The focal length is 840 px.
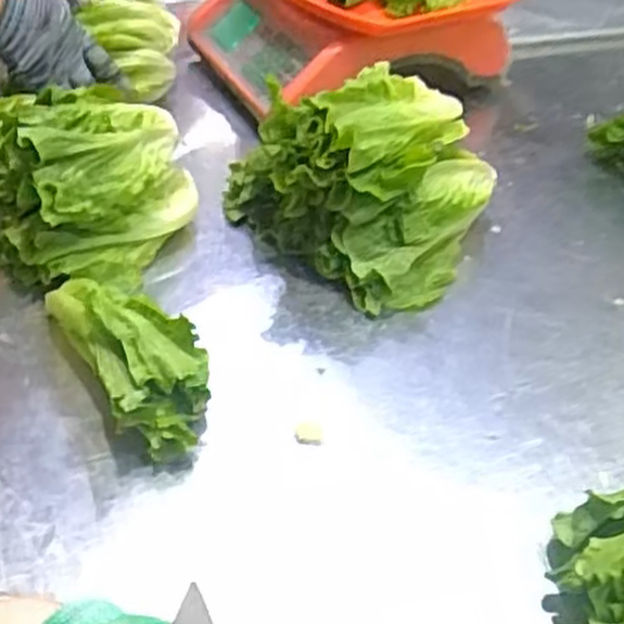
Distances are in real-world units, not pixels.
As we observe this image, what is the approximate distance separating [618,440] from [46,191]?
46.8cm

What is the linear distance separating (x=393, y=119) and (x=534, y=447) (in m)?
0.285

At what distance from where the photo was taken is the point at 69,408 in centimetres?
60.7

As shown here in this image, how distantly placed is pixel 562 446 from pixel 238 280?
1.015 feet

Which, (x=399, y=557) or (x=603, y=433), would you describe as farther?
(x=603, y=433)

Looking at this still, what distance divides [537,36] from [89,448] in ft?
2.613

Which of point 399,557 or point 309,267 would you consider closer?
point 399,557

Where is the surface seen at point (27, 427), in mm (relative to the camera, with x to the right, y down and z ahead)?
(-208, 84, 592)

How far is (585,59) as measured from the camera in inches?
43.12

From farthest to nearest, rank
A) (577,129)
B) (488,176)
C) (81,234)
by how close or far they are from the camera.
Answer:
(577,129) → (488,176) → (81,234)

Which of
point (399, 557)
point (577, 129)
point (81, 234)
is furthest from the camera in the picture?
point (577, 129)

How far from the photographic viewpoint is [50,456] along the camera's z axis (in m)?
0.573

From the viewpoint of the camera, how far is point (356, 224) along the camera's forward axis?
2.296ft

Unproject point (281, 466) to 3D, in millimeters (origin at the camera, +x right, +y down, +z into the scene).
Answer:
(-22, 112, 594)

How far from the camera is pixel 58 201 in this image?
65.1 cm

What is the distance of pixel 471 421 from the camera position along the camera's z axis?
627mm

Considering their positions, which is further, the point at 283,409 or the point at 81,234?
the point at 81,234

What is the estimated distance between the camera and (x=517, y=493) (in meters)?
0.586

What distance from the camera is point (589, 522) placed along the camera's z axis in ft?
1.681

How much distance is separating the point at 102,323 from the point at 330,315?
20.5cm

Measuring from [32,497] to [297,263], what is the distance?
0.324 m

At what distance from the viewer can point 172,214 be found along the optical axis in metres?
0.755

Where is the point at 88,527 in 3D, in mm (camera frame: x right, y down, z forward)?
(-151, 146, 543)
